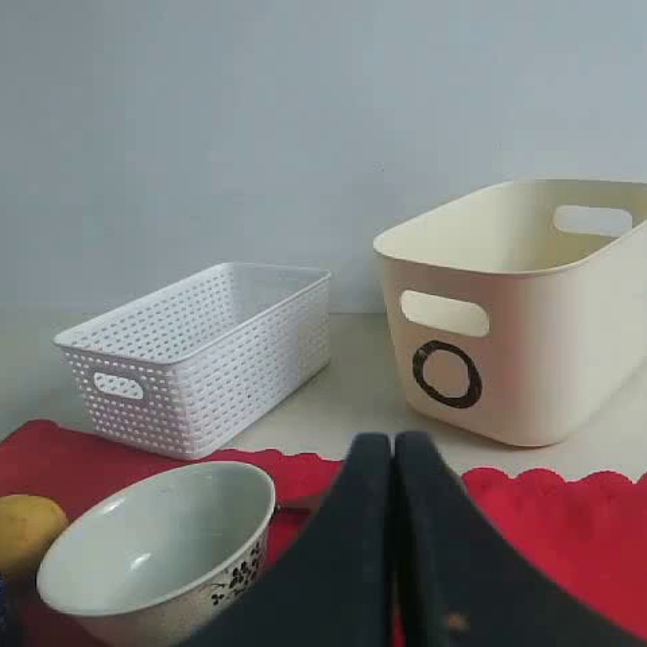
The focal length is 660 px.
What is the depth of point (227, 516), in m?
0.414
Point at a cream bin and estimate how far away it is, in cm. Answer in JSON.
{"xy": [533, 309], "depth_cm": 42.1}
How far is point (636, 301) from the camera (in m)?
0.523
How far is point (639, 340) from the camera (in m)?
0.553
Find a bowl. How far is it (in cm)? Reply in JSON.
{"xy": [157, 545], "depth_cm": 41.1}
